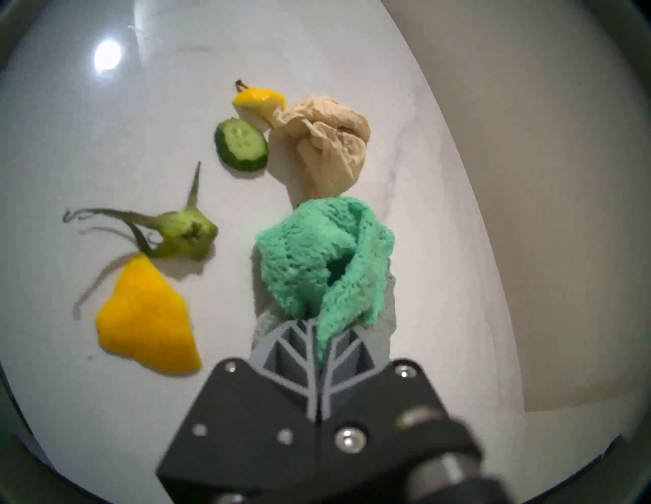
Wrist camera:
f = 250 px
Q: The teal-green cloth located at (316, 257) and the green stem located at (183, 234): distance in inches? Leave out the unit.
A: 2.0
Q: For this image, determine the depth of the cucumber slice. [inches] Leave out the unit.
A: 4.4
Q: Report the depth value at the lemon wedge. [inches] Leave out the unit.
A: 5.0
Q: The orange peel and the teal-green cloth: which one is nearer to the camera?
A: orange peel
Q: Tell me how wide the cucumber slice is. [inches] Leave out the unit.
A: 1.0
